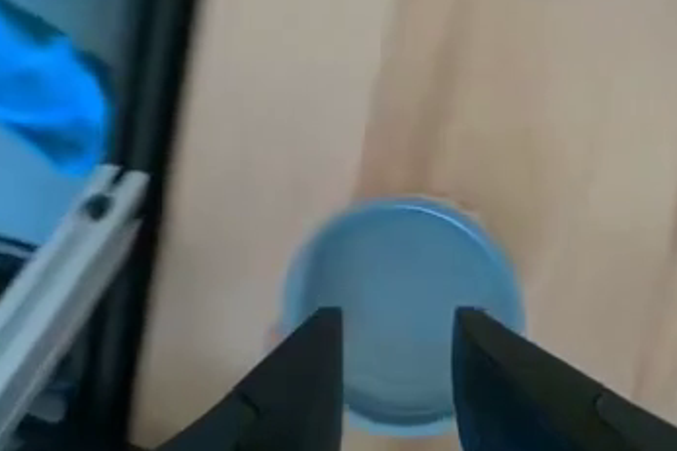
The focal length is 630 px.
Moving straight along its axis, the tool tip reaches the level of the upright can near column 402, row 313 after five centimetres.
